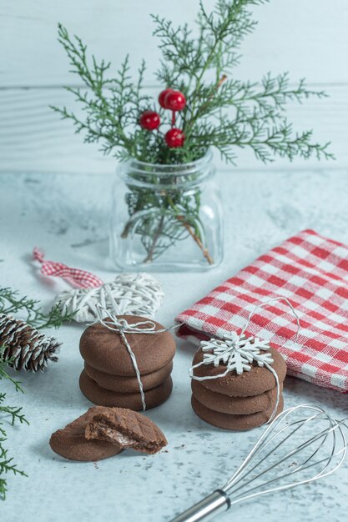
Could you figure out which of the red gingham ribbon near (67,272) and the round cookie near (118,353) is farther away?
The red gingham ribbon is further away.
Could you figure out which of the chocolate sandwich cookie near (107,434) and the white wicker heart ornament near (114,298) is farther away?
The white wicker heart ornament is further away.
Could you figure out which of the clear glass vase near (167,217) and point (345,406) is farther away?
The clear glass vase near (167,217) is further away.
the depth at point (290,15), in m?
It's roughly 1.151 m from the lens.
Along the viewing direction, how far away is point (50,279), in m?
The camera is 1.044 m from point (50,279).
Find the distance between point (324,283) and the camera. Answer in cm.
Roughly 101.3 cm from the viewpoint.
